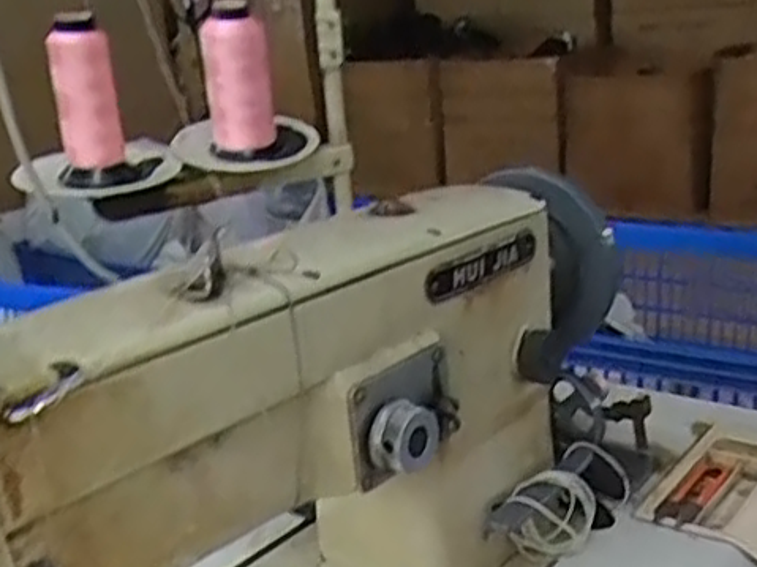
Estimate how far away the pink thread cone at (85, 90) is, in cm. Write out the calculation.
Endpoints: (72, 11), (97, 170)
Physical size ≈ 12.1 cm
Size in the image = sqrt((97 - 72)^2 + (170 - 11)^2) = 161 px
Focal length ≈ 950 px
Depth = focal length * physical size / size in the image = 950 * 12.1 / 161 = 71.4 cm
